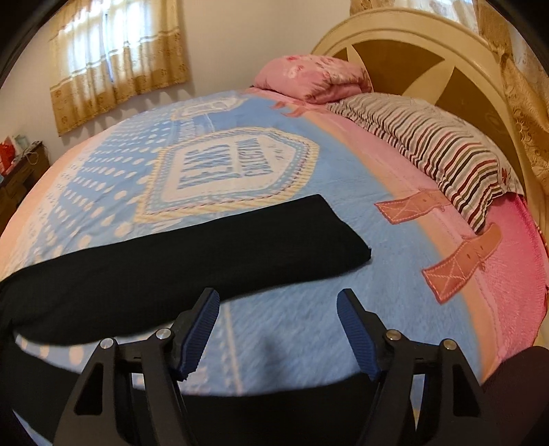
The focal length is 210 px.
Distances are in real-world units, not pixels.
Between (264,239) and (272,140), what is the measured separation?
0.945 feet

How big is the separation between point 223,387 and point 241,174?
0.971 feet

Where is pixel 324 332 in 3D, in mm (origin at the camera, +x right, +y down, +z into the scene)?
(40, 82, 163)

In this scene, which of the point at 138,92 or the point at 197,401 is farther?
the point at 138,92

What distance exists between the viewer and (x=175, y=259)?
0.213 meters

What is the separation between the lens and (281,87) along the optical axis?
2.423 feet

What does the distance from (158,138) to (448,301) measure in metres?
0.728

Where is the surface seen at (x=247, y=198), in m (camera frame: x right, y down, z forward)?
(-0.040, -0.053, 0.289)

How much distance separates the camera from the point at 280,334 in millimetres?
164

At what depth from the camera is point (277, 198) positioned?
0.286 meters

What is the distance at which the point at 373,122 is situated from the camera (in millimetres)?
477

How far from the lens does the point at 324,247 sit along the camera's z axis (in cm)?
21.5

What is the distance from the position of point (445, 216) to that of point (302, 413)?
12.85 inches

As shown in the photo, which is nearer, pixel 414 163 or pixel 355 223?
pixel 355 223

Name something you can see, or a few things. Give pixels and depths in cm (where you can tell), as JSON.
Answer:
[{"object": "pink pillow", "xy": [316, 75], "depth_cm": 65.2}, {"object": "striped pillow", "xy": [439, 144], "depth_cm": 30.5}, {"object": "headboard", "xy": [412, 41]}, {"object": "pants", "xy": [192, 247], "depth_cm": 22.6}]

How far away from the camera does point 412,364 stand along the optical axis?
48 millimetres

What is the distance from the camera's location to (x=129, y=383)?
5.2cm

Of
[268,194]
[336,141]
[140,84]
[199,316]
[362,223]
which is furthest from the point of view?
[140,84]
